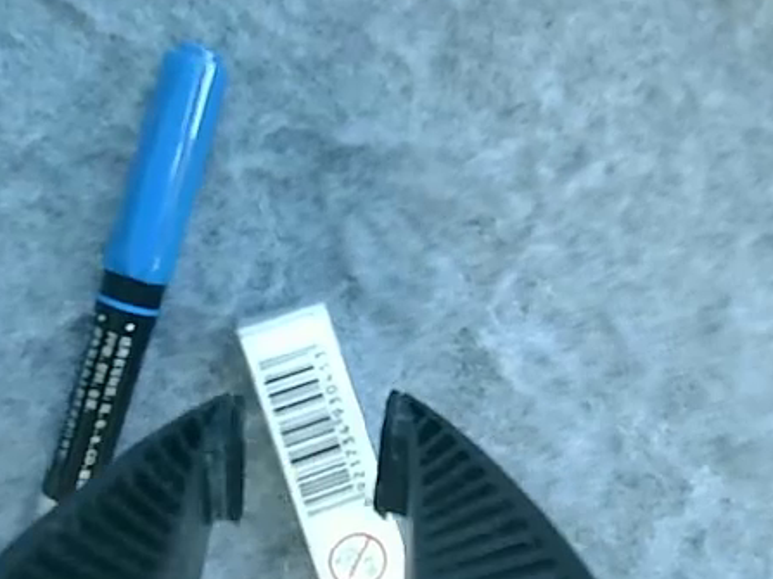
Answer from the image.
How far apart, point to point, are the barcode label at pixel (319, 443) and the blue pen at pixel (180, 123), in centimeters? 6.1 cm
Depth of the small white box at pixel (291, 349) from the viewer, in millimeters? 139 mm
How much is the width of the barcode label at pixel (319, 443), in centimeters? 1.0 cm
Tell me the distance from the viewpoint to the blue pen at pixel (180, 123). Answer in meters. 0.133 m
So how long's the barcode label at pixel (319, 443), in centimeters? 2.9 cm
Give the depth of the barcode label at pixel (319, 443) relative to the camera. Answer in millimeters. 139 mm
